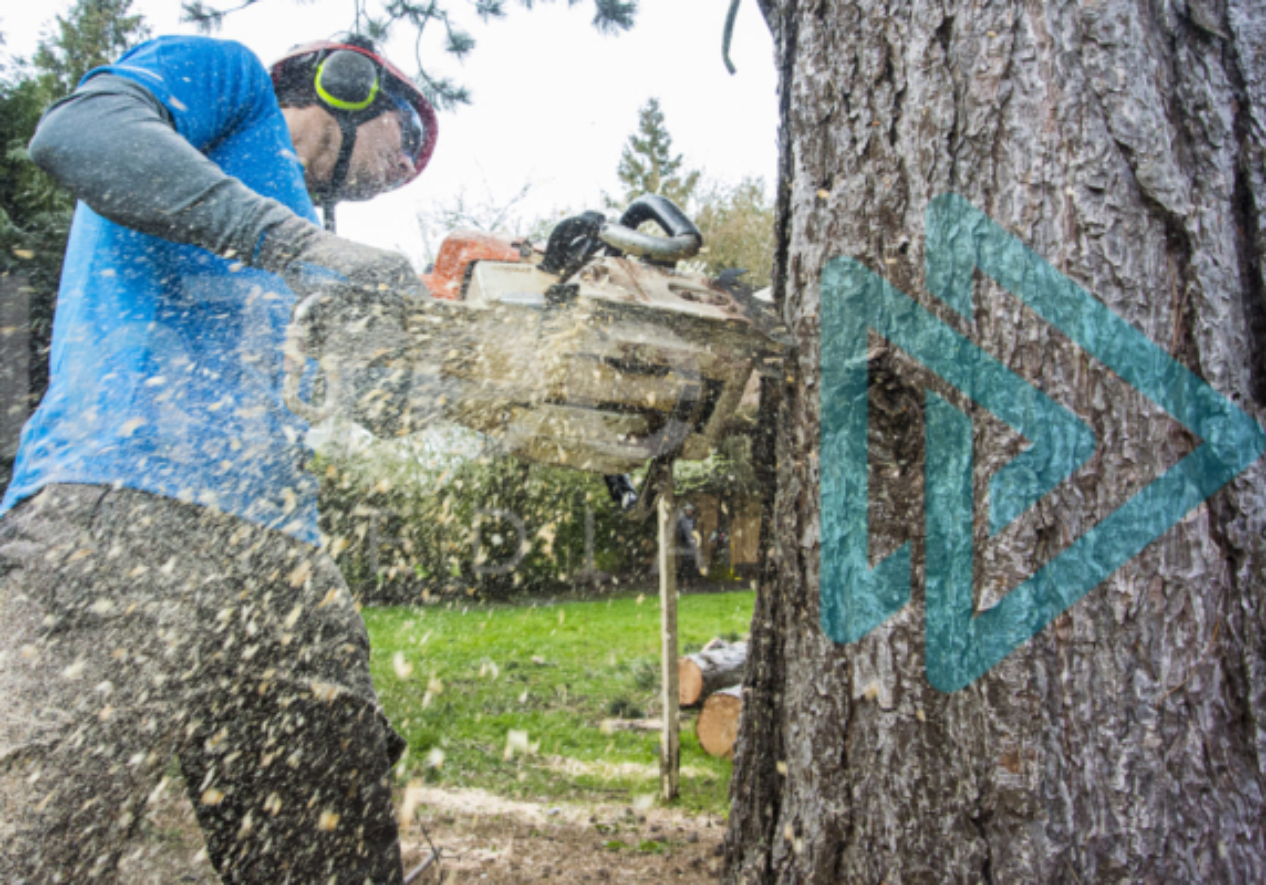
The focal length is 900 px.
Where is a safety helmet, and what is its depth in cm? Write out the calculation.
Location: (357, 98)
Endpoints: (291, 49), (430, 153)
Span in pixels = √((430 - 291)² + (153 - 49)²) = 174 px
Real span ≈ 24.0 cm
Depth = focal length · real span / span in pixels = 900 · 24.0 / 174 = 124.1 cm
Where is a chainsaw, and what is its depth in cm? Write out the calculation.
Location: (554, 346)
Endpoints: (288, 359), (784, 337)
Span in pixels = √((784 - 288)² + (359 - 337)²) = 496 px
Real span ≈ 52.9 cm
Depth = focal length · real span / span in pixels = 900 · 52.9 / 496 = 96.0 cm
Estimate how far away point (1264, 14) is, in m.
0.699
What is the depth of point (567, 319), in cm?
93.3
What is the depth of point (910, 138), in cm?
76.9
